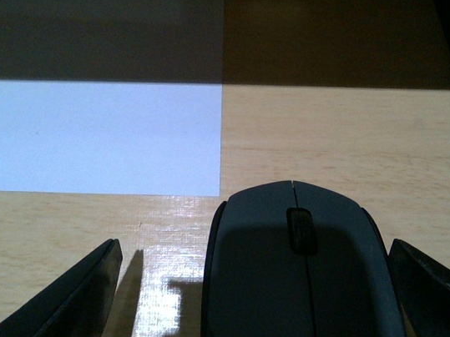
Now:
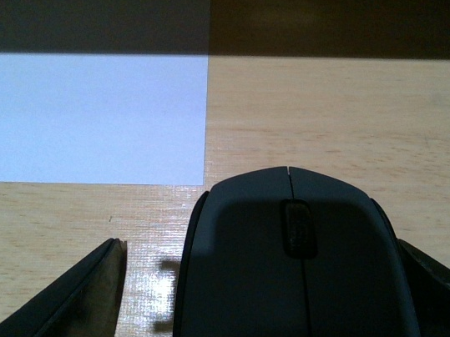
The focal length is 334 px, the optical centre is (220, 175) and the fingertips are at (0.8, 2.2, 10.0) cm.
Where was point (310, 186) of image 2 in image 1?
[311, 198]
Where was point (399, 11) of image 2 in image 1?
[385, 48]
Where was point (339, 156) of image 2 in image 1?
[335, 171]
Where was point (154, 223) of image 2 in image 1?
[178, 228]
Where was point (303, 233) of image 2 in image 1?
[306, 234]
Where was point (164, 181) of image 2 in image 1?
[185, 192]
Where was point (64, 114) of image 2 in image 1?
[98, 134]
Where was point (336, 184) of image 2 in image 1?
[332, 196]
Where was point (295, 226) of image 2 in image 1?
[300, 229]
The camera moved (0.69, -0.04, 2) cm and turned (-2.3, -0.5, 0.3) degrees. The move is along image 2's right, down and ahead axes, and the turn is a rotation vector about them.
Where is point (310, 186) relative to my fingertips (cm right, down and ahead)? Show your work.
Match in image 1: (311, 198)
Lens distortion: small
With the camera's turn undone = (311, 198) rotated by (2.3, 0.5, -0.3) degrees = (314, 184)
Shift in x = 314 - 310 = 4 px, too small to triangulate
Estimated depth ~ 9.8 cm
Right of the camera = (x - centre x) * depth / focal length = (310 - 220) * 9.8 / 334 = 2.6 cm
Down from the camera = (y - centre y) * depth / focal length = (186 - 175) * 9.8 / 334 = 0.3 cm
From the fingertips = (right, down, depth) - fingertips = (2.6, 0.3, 9.8) - (0.8, 2.2, 10.0) = (1.8, -1.9, -0.2) cm
Between the fingers? no
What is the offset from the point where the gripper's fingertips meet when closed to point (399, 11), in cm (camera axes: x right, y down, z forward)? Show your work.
Match in image 1: (385, 48)
Lens distortion: small
With the camera's turn undone = (385, 48) rotated by (2.3, 0.5, -0.3) degrees = (391, 31)
Shift in y = 31 - 11 = 20 px
Pixels from centre = 31 - 175 = -144 px
Depth = (focal length * move down - pixels from centre * move ahead) / shift = (334 * (-0.04) - (-144) * 2) / 20 = (-13.36 - (-288)) / 20 = 274.64 / 20 = 13.7 cm
Right of the camera ~ 7.4 cm
Down from the camera ~ -6.8 cm
From the fingertips = (right, down, depth) - fingertips = (7.4, -6.8, 13.7) - (0.8, 2.2, 10.0) = (6.6, -9.0, 3.7) cm
Between the fingers? no
